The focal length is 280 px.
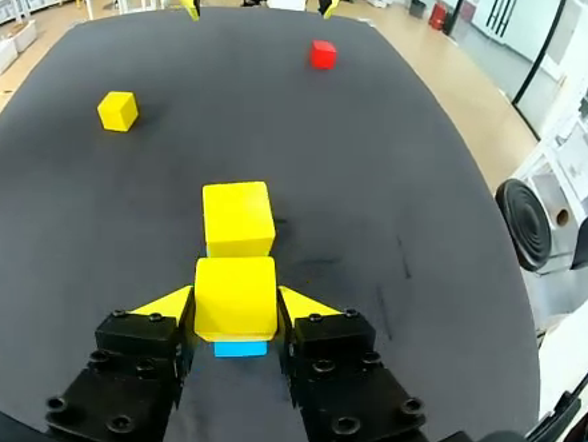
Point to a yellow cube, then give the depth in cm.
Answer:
(235,285), 11.0 cm

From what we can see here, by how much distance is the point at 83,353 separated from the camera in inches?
5.58

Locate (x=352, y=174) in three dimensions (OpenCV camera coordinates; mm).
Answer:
(58, -44, 270)

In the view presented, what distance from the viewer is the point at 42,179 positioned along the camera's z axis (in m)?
0.193

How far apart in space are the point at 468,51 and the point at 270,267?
445.1cm

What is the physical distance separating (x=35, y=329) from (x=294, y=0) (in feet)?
8.429

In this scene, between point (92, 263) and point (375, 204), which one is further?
point (375, 204)

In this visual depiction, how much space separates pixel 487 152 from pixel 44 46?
397.9 cm

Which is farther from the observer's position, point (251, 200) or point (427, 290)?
point (427, 290)

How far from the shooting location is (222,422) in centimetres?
14.7

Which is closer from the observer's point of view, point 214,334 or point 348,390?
point 348,390

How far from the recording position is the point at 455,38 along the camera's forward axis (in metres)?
3.050

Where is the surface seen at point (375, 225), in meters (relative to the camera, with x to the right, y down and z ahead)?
(0.073, 0.005, 0.246)

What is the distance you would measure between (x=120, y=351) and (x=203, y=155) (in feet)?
0.689

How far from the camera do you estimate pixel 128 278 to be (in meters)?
0.178

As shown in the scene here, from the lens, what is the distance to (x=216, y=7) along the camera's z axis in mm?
433

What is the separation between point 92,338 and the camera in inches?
5.88

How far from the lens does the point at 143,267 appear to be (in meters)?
0.185
